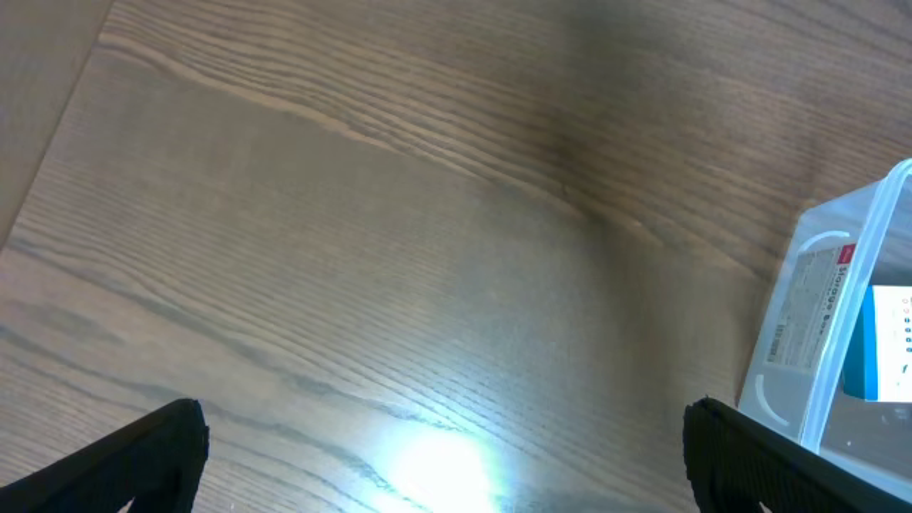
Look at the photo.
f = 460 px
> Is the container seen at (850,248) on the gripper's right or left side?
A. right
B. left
A
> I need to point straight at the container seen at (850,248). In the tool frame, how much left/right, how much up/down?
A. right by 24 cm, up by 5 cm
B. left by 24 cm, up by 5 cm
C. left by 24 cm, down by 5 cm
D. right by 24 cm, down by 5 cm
D
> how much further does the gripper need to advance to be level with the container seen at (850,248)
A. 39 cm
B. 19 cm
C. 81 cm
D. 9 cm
B
